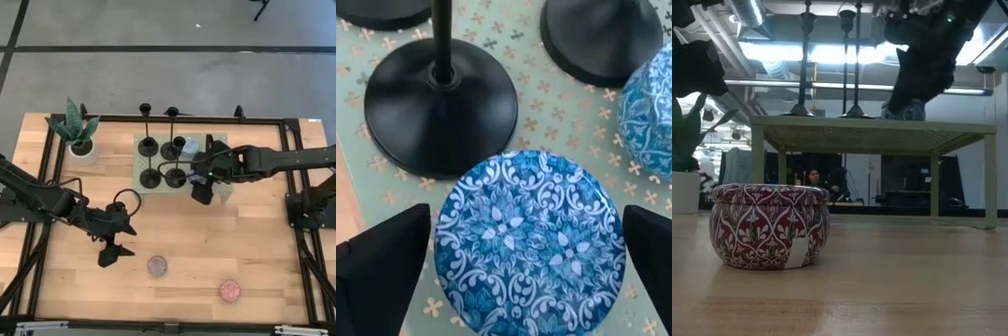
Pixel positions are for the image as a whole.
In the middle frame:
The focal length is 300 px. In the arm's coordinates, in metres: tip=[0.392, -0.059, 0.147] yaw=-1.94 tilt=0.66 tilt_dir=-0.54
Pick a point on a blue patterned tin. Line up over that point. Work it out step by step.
Blue patterned tin: pixel (527, 232)
Going straight down, the gripper lands at: (530, 217)
Offset right in the image ≈ -0.005 m
Offset up in the image ≈ -0.007 m
Image right, in the arm's axes = (cos(yaw), sin(yaw)) = (cos(-1.94), sin(-1.94)) = (-0.361, -0.933)
Image up, in the arm's axes = (-sin(yaw), cos(yaw)) = (0.933, -0.361)
Move = offset right × image right + offset up × image up = -0.005 × (-0.361, -0.933) + (-0.007) × (0.933, -0.361) = (-0.005, 0.007) m
Target = tip + move = (0.392, -0.059) + (-0.005, 0.007) = (0.387, -0.052) m
Length of the move = √((-0.005)² + 0.007²) = 0.009 m
Lined up already (within 0.02 m)? 0.009 < 0.02, so yes
